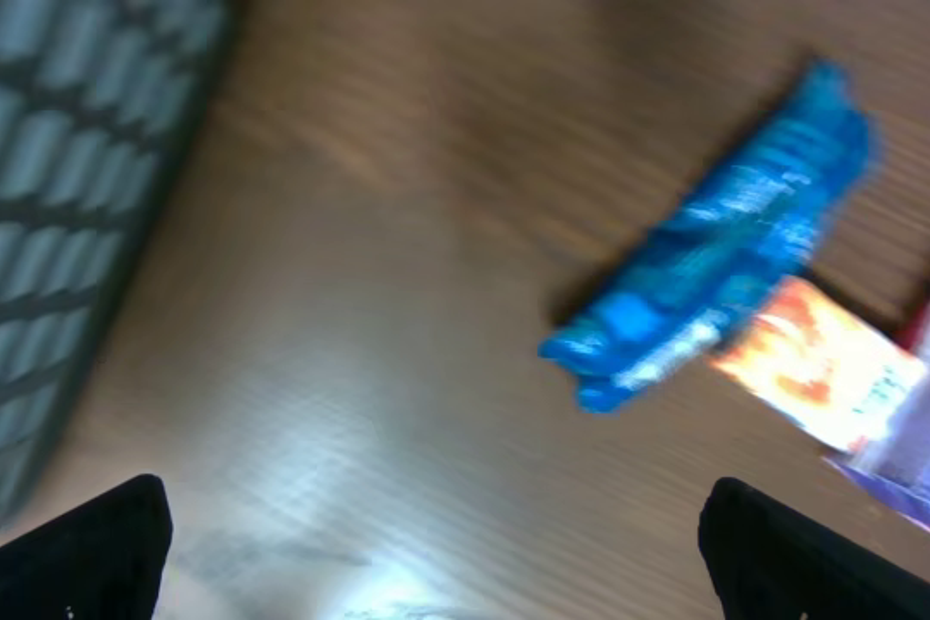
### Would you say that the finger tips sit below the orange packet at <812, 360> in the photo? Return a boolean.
True

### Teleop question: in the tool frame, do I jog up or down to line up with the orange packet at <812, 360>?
Down

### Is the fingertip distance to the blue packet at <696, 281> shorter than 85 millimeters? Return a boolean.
False

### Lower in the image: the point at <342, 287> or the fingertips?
The fingertips

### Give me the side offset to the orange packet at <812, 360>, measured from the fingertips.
175 millimeters to the right

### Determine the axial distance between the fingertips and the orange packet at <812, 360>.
Around 147 millimeters

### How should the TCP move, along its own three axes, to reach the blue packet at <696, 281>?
122 millimeters to the right / 28 millimeters down / 164 millimeters forward

